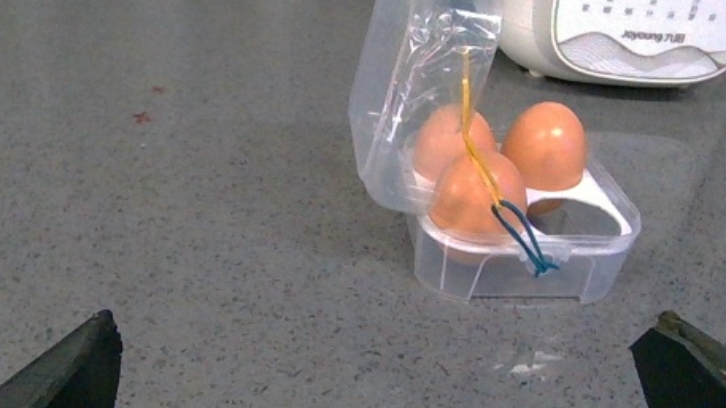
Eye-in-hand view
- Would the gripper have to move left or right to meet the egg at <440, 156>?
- My answer: right.
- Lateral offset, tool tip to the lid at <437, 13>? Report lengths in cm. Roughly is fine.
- Probably 3 centimetres right.
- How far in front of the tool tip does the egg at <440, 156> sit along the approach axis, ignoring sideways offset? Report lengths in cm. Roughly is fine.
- 16 centimetres more.
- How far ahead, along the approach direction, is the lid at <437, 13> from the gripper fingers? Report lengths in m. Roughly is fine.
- 0.14 metres or so.
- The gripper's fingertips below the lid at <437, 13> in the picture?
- Yes.
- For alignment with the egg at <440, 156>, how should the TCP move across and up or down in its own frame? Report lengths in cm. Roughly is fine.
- Shift 4 centimetres right and 5 centimetres down.
